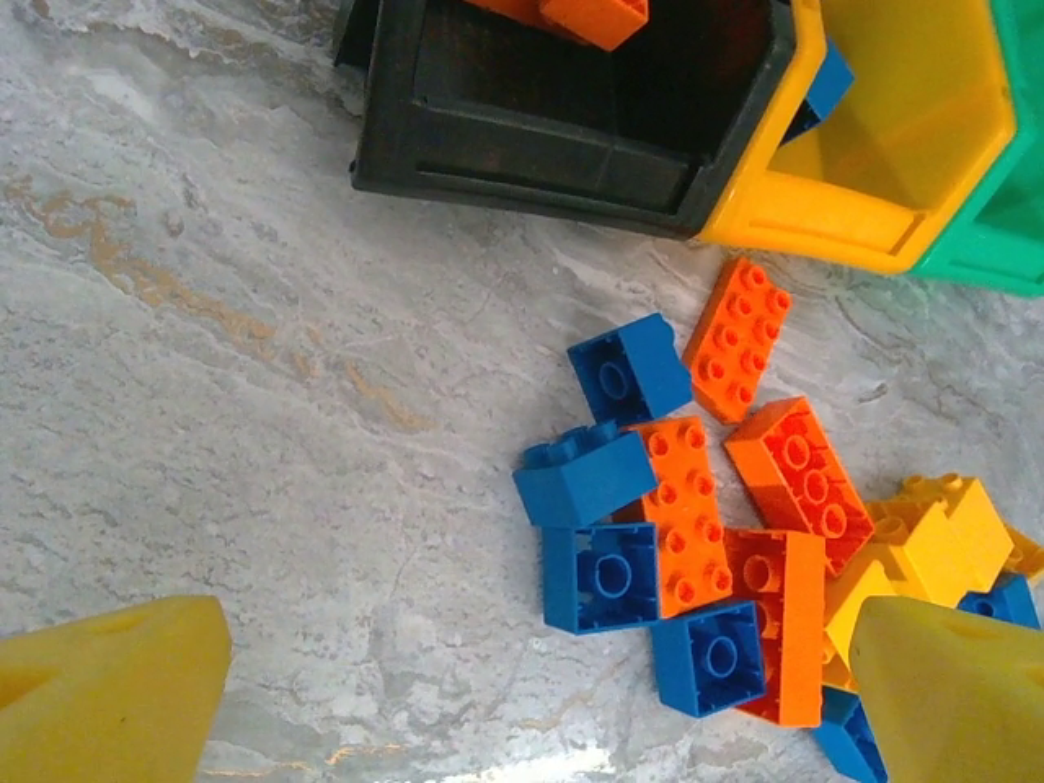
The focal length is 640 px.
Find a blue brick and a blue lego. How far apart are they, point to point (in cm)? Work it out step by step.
Blue brick: pixel (599, 570), depth ≈ 20.2 cm
Blue lego: pixel (637, 382), depth ≈ 20.9 cm
Difference in the image plane ≈ 6.1 cm
Depth difference = 20.9 − 20.2 = 0.7 cm
Straight-line distance = √(difference in the image plane² + depth difference²) = √(6.1² + 0.7²) = 6.1 cm
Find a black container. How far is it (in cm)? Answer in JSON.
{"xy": [491, 113], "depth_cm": 17.6}
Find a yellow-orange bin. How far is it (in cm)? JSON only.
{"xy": [871, 154], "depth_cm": 28.7}
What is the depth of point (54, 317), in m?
0.159
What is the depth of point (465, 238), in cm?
21.7
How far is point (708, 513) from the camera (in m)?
0.220
